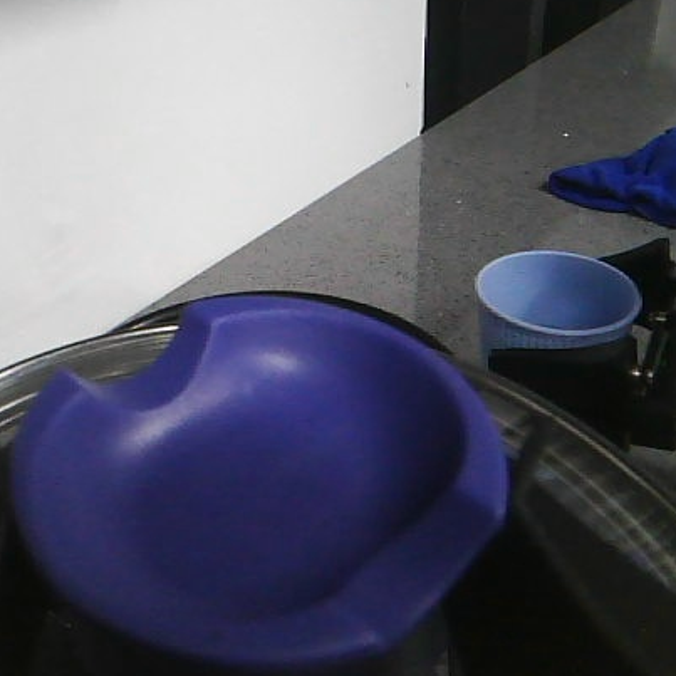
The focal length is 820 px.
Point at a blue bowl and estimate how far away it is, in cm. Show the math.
Pixel: (265, 502)
Endpoints: (12, 483), (505, 483)
Size in the image = 505 − 12 = 493 px
Physical size ≈ 5.3 cm
Distance = focal length × physical size ÷ size in the image = 820 × 5.3 ÷ 493 = 8.8 cm
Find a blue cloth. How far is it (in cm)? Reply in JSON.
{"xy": [661, 182], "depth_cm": 73.1}
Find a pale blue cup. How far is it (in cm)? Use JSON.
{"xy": [546, 299], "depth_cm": 47.8}
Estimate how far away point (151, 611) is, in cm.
7.9
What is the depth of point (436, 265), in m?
0.680
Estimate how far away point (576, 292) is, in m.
0.468
